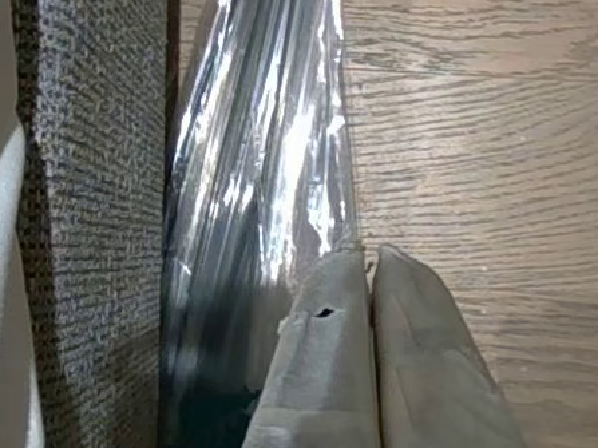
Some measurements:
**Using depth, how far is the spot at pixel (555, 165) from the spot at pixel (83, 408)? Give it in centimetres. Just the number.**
36.9

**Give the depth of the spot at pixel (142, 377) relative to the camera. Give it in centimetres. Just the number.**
38.0

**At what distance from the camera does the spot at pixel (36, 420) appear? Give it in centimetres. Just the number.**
21.4

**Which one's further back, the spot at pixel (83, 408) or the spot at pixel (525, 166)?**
spot at pixel (525, 166)

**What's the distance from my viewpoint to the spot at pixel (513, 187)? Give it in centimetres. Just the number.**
54.9

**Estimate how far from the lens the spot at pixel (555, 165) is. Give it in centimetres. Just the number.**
54.9

